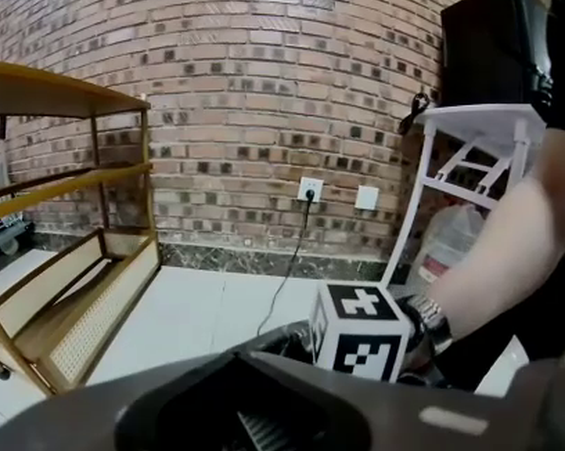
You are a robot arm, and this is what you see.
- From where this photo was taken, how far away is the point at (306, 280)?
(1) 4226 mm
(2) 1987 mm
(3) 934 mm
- 3
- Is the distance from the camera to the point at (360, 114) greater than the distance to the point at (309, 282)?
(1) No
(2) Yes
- 1
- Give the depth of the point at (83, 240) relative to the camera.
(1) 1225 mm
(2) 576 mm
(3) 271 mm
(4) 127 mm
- 2
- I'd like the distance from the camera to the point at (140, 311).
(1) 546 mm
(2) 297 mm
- 1
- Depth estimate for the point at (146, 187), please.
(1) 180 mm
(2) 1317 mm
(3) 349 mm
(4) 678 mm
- 4
